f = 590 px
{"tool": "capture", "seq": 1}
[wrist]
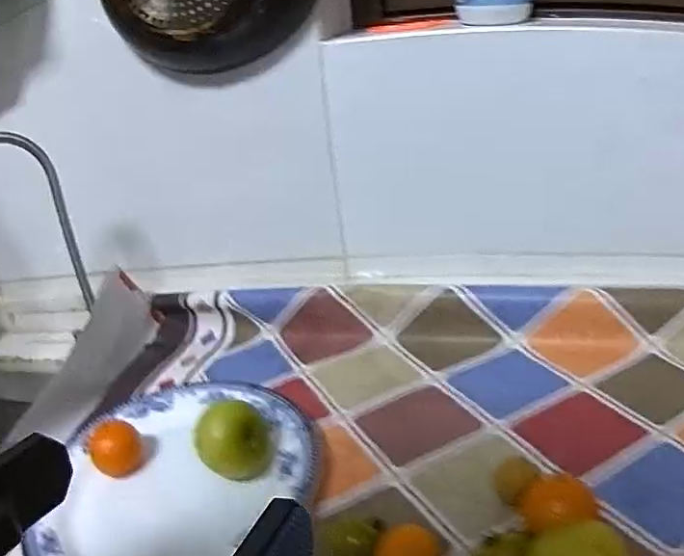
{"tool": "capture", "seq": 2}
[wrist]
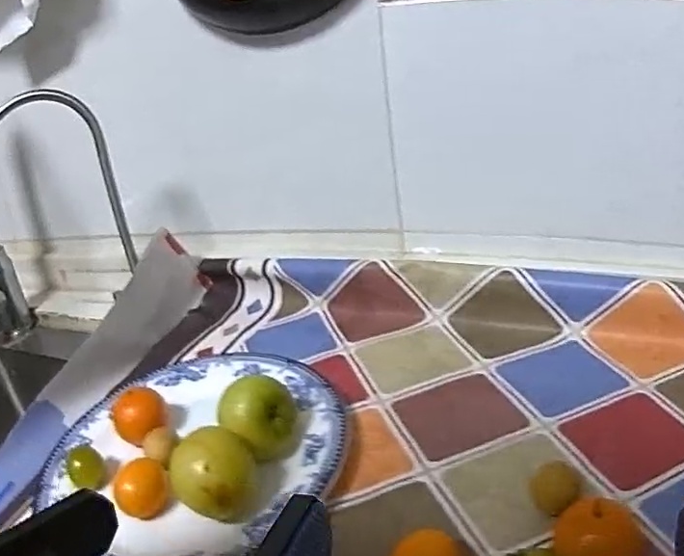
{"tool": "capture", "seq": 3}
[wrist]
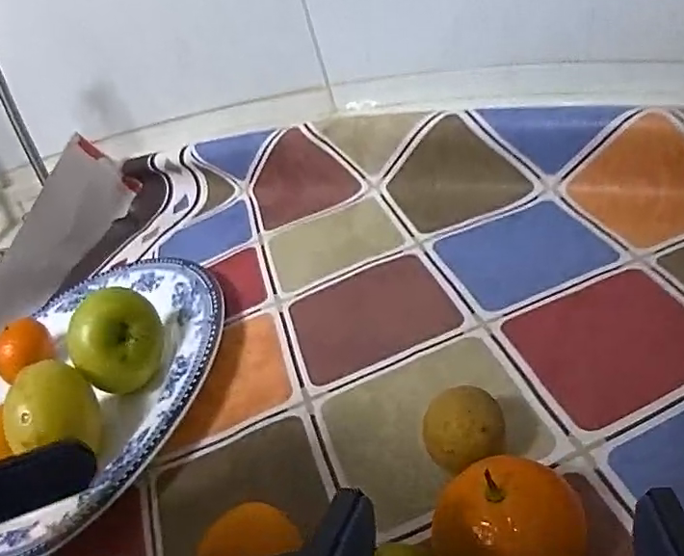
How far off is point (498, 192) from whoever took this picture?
31.3 centimeters.
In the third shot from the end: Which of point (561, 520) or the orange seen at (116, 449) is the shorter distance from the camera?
Point (561, 520).
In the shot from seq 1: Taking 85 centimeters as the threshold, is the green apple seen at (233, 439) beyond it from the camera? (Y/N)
N.
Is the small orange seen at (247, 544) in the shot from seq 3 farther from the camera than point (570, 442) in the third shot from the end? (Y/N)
N.
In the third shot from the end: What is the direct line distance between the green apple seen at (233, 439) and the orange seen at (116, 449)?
9.8 centimeters.
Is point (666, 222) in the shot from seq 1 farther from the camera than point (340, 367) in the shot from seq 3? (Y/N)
Y.
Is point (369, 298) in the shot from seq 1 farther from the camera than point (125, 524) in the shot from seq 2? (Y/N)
Y.
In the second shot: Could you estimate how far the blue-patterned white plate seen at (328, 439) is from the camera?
34.8 centimeters.
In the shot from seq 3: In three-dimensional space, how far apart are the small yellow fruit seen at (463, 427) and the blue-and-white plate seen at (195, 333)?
15.8 centimeters.
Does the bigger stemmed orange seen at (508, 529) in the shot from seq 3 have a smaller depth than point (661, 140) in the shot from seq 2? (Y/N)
Y.
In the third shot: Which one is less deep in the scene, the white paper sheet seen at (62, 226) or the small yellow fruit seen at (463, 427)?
The small yellow fruit.
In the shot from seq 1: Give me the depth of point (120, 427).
39.4 centimeters.
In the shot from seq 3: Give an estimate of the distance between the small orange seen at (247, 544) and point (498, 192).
22.8 centimeters.
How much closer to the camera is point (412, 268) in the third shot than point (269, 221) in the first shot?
24.9 centimeters.
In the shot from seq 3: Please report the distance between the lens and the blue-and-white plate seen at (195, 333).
28.4 centimeters.
